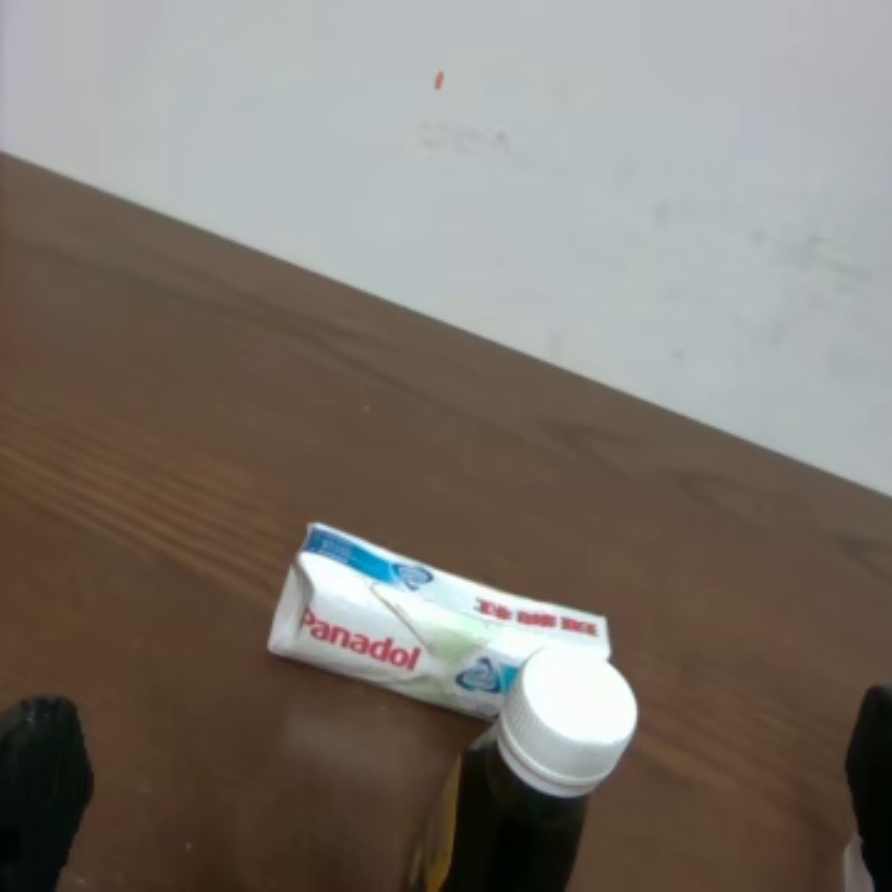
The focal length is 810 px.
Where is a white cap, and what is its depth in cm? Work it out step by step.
Location: (568, 719)
Opposite edges: (534, 786), (598, 658)
Apparent size = √((598 − 534)² + (786 − 658)²) = 143 px
Actual size ≈ 3.3 cm
Distance = focal length × actual size / apparent size = 810 × 3.3 / 143 = 18.7 cm
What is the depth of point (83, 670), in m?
0.287
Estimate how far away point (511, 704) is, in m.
0.190
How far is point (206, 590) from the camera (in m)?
0.336
